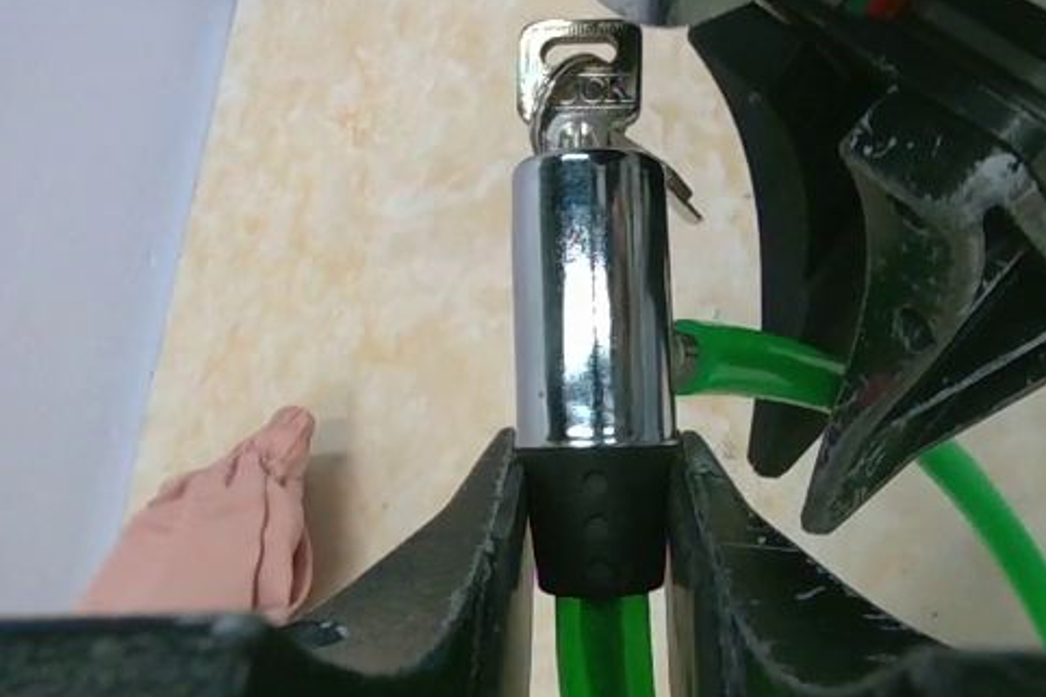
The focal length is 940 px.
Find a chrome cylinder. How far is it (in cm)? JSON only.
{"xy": [593, 313], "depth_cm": 12.1}
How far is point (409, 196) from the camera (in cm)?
53.5
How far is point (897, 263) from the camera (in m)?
0.15
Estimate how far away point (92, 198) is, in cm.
64.4
